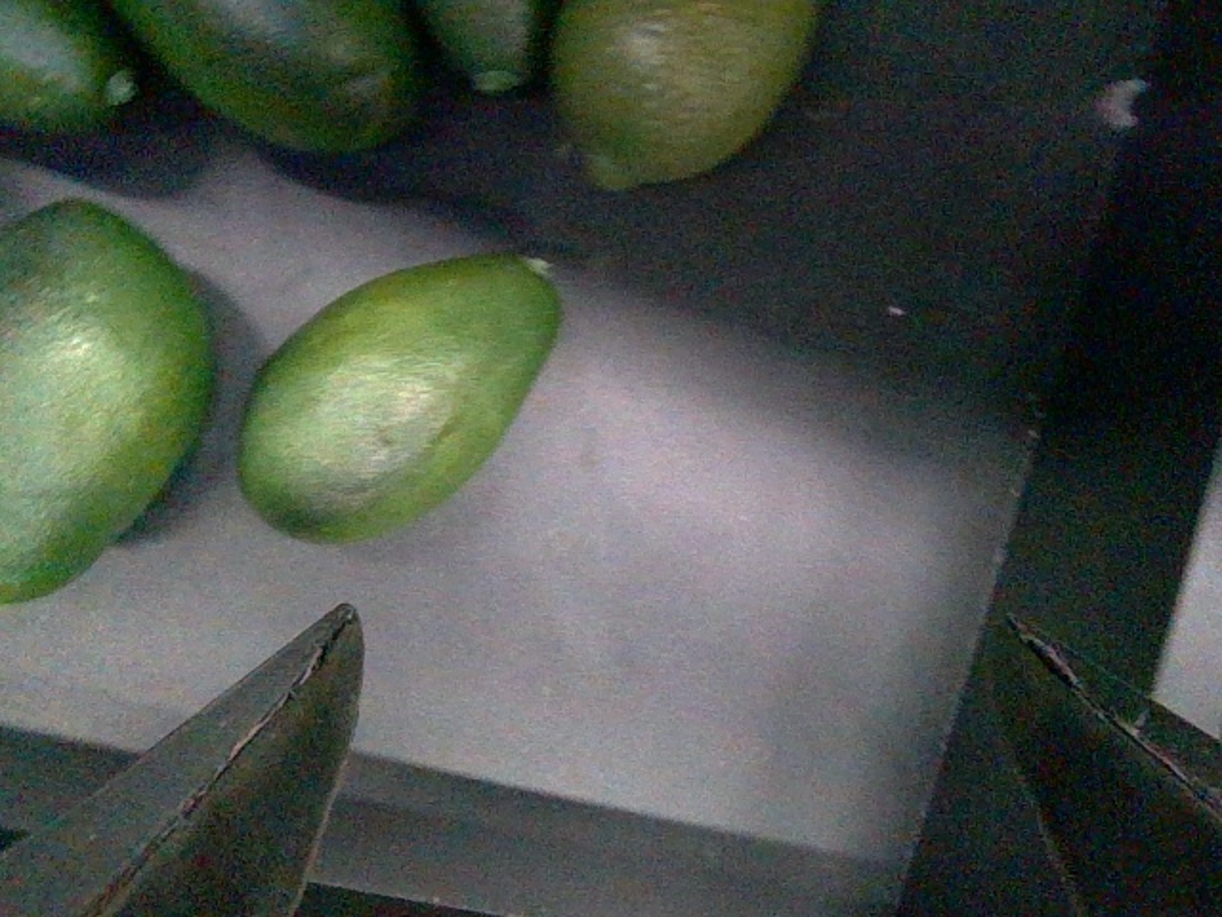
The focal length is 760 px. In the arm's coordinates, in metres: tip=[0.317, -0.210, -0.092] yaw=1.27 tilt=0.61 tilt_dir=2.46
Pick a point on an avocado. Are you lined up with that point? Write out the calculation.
Avocado: pixel (392, 402)
Spot straight below the gripper: (530, 562)
Offset right in the picture ≈ -0.038 m
Offset up in the picture ≈ 0.038 m
Picture right, in the arm's axes = (cos(yaw), sin(yaw)) = (cos(1.27), sin(1.27)) = (0.296, 0.955)
Picture up, in the arm's axes = (-sin(yaw), cos(yaw)) = (-0.955, 0.296)
Move = offset right * picture right + offset up * picture up = -0.038 * (0.296, 0.955) + 0.038 * (-0.955, 0.296) = (-0.048, -0.025) m
Target = tip + move = (0.317, -0.210) + (-0.048, -0.025) = (0.269, -0.235) m
Length of the move = sqrt((-0.048)^2 + (-0.025)^2) = 0.054 m
Lined up (within 0.02 m)? 0.054 >= 0.02, so no
